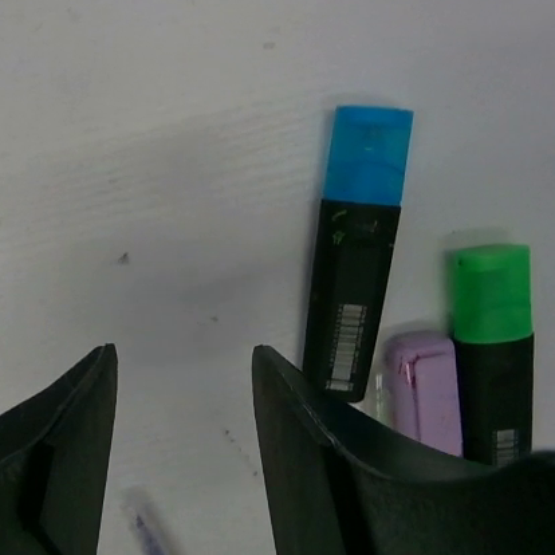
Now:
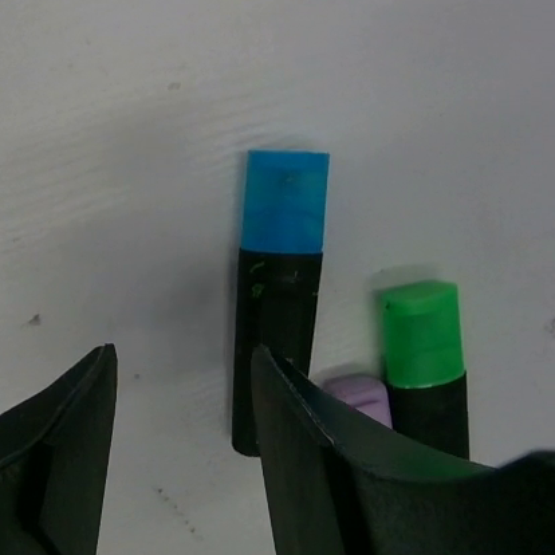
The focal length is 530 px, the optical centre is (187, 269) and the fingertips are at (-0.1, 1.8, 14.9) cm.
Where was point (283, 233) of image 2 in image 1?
[365, 185]
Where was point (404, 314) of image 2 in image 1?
[475, 270]
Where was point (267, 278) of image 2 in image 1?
[348, 225]
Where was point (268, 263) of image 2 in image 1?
[350, 211]
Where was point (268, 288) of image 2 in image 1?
[348, 236]
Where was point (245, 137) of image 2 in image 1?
[334, 96]
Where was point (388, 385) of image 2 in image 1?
[455, 340]
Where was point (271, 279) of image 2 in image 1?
[352, 227]
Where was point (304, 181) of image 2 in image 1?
[388, 135]
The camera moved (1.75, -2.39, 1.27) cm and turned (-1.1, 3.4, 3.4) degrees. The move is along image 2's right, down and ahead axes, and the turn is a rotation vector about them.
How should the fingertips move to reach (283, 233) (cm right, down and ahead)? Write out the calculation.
Same point in image 1: (365, 185)
Lens distortion: small
Without the rotation = (365, 185) rotated by (1.1, -3.4, -3.4) degrees = (326, 167)
Parallax in y = 167 - 233 = -66 px
Pixels from centre = 167 - 269 = -102 px
Depth = (focal length · move down - pixels from centre · move ahead) / parallax = (530 · (-2.39) - (-102) · 1.27) / (-66) = (-1266.7 - (-129.54)) / (-66) = -1137.16 / (-66) = 17.2 cm
Right of the camera = (x - centre x) · depth / focal length = (283 - 187) · 17.2 / 530 = 3.1 cm
Down from the camera = (y - centre y) · depth / focal length = (233 - 269) · 17.2 / 530 = -1.2 cm
From the fingertips = (right, down, depth) - fingertips = (3.1, -1.2, 17.2) - (-0.1, 1.8, 14.9) = (3.2, -3.0, 2.3) cm
Between the fingers? no
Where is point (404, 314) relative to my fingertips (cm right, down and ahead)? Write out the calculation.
Same point in image 1: (475, 270)
Lens distortion: small
Without the rotation = (475, 270) rotated by (1.1, -3.4, -3.4) degrees = (435, 244)
Parallax in y = 244 - 314 = -70 px
Pixels from centre = 244 - 269 = -25 px
Depth = (focal length · move down - pixels from centre · move ahead) / parallax = (530 · (-2.39) - (-25) · 1.27) / (-70) = (-1266.7 - (-31.75)) / (-70) = -1234.95 / (-70) = 17.6 cm
Right of the camera = (x - centre x) · depth / focal length = (404 - 187) · 17.6 / 530 = 7.2 cm
Down from the camera = (y - centre y) · depth / focal length = (314 - 269) · 17.6 / 530 = 1.5 cm
From the fingertips = (right, down, depth) - fingertips = (7.2, 1.5, 17.6) - (-0.1, 1.8, 14.9) = (7.3, -0.3, 2.7) cm
Between the fingers? no
